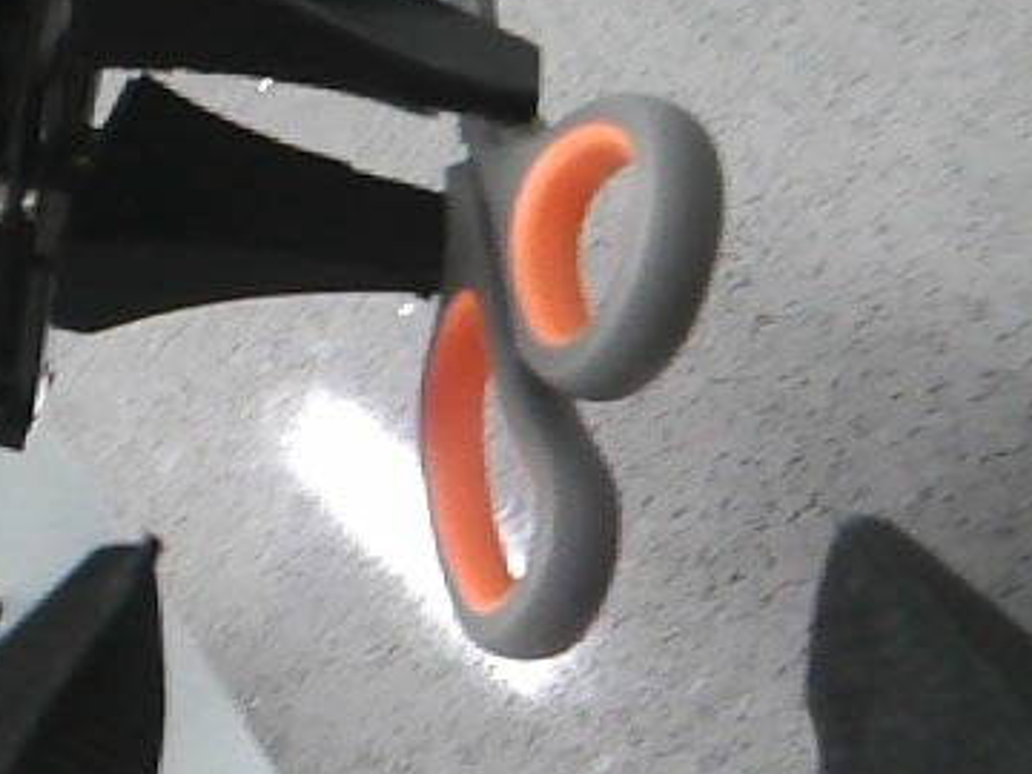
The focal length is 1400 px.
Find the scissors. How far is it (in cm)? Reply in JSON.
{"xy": [520, 325], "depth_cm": 18.8}
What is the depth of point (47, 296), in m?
0.23
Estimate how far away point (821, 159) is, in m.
0.49
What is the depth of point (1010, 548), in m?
0.37
